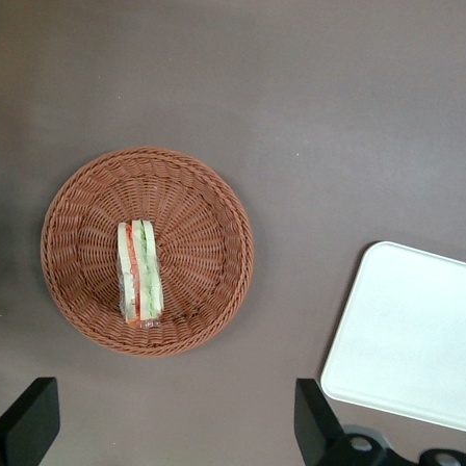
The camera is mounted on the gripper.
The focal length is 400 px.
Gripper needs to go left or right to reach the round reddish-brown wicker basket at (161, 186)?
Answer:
Left, no doubt.
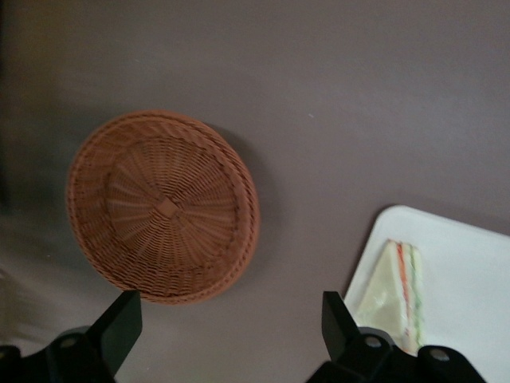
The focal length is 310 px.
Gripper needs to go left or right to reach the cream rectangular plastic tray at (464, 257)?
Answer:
Right, no doubt.
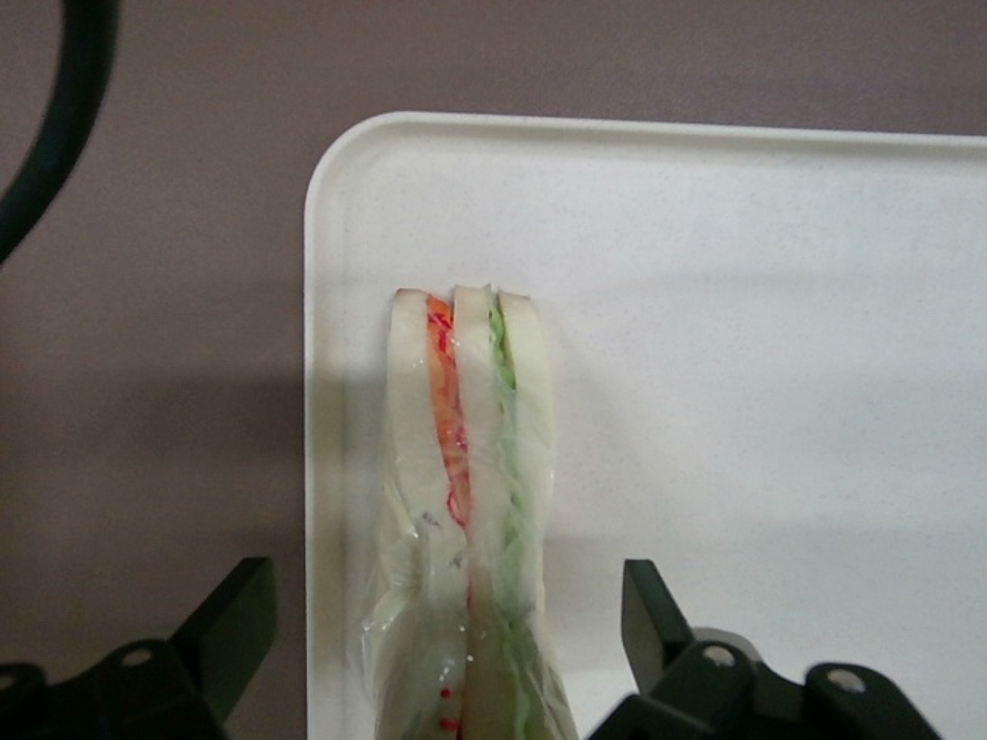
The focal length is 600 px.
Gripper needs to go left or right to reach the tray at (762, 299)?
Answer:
Right, no doubt.
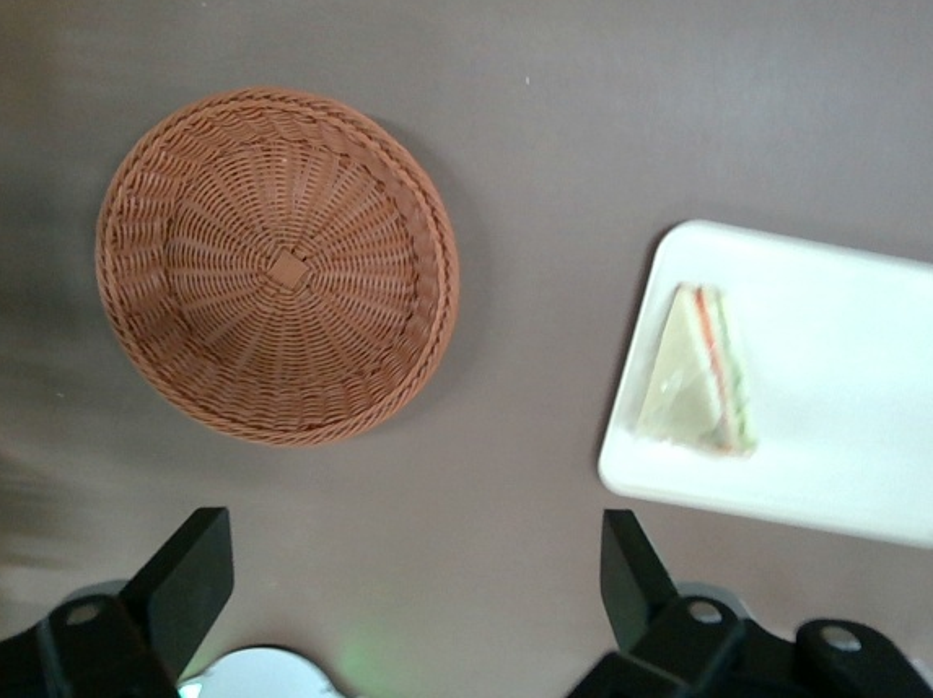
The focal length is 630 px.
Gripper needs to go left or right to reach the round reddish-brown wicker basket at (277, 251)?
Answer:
Left, no doubt.
